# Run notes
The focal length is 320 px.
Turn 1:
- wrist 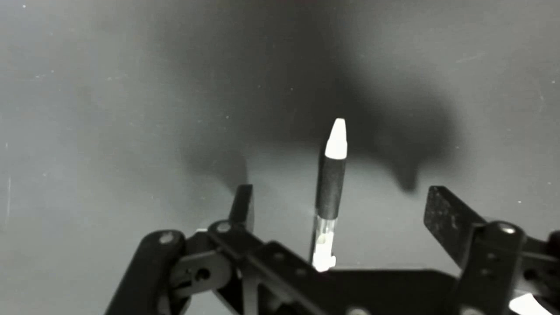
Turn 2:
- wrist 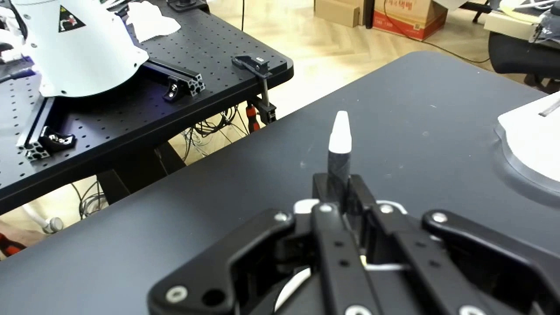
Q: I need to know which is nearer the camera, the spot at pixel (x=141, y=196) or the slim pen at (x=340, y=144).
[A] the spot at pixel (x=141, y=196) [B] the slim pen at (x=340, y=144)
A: B
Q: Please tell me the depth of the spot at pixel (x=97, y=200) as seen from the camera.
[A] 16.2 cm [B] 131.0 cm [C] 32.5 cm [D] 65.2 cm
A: B
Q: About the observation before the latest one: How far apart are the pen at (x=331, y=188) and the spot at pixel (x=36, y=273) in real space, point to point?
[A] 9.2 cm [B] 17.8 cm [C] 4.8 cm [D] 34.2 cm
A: B
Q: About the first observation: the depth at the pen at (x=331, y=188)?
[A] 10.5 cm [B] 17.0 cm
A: B
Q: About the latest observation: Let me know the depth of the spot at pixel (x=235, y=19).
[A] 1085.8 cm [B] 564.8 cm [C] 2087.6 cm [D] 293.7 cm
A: D
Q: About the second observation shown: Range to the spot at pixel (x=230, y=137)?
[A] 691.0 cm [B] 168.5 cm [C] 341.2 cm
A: B
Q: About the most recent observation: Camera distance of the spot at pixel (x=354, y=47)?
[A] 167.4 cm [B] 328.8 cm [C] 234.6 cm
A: C
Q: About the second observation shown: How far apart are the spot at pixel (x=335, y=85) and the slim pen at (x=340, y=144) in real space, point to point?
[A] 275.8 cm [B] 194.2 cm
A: B
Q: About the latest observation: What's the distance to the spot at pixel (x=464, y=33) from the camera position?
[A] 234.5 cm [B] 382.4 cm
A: A
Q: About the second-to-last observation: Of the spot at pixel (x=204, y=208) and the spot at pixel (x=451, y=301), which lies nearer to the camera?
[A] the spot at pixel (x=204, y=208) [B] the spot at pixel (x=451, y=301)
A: B
